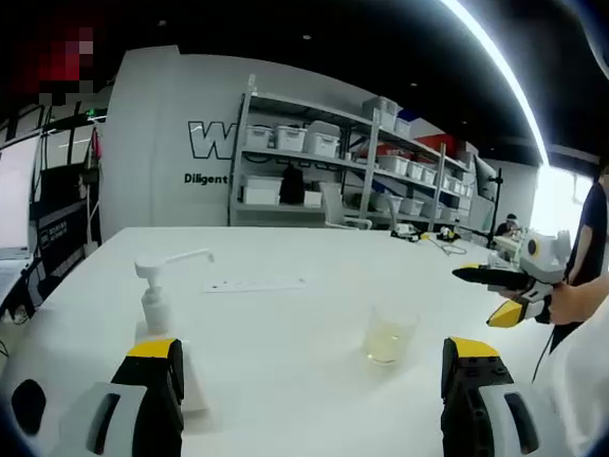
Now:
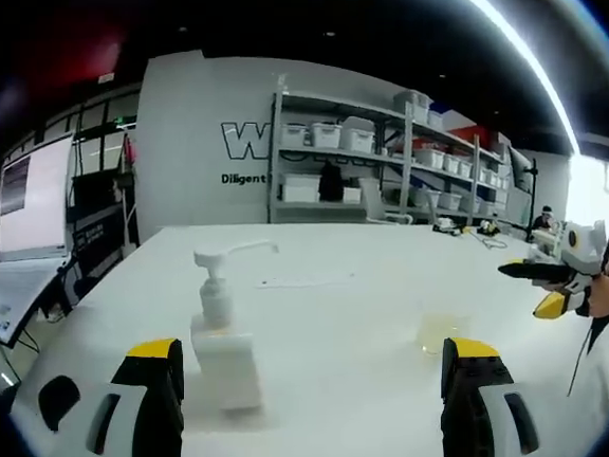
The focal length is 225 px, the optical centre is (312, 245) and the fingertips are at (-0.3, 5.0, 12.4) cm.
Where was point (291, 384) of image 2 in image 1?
[234, 389]
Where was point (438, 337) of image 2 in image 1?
[384, 345]
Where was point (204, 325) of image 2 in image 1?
[146, 331]
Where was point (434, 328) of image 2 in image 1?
[378, 336]
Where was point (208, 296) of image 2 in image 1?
[148, 305]
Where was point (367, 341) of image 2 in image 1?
[314, 347]
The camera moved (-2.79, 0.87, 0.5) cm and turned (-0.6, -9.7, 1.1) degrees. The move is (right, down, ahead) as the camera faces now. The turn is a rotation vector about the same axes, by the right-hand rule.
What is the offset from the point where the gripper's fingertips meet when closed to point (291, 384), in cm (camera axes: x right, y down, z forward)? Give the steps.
In image 1: (234, 389)
Lens distortion: too large to triangulate
Depth ≈ 25.2 cm
Right of the camera ≈ -2.8 cm
Down from the camera ≈ 18.2 cm
From the fingertips = (right, down, depth) - fingertips = (-2.8, 18.2, 25.2) - (-0.3, 5.0, 12.4) = (-2.5, 13.2, 12.8) cm
Between the fingers? no
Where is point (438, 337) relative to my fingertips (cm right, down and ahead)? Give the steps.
In image 1: (384, 345)
Lens distortion: too large to triangulate
Depth ≈ 28.3 cm
Right of the camera ≈ 19.2 cm
Down from the camera ≈ 14.2 cm
From the fingertips = (right, down, depth) - fingertips = (19.2, 14.2, 28.3) - (-0.3, 5.0, 12.4) = (19.5, 9.2, 15.9) cm
Between the fingers? no
